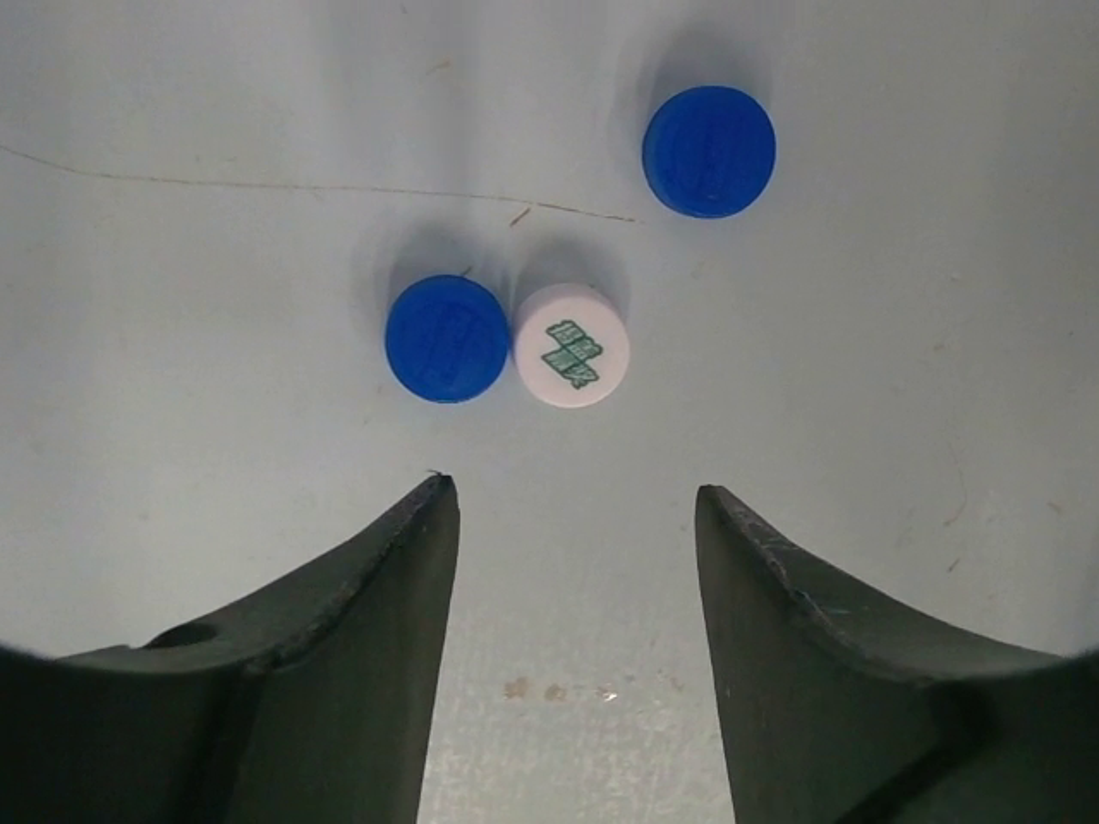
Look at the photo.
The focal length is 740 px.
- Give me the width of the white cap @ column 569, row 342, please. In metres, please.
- Maybe 0.028m.
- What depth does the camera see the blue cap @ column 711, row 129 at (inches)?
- It's about 6.7in away.
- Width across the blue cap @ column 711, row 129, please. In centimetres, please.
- Around 3.1cm across.
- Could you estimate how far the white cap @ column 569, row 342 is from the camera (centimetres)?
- Roughly 18.2cm.
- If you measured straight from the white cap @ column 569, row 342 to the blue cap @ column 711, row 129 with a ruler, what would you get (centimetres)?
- Close to 6.0cm.
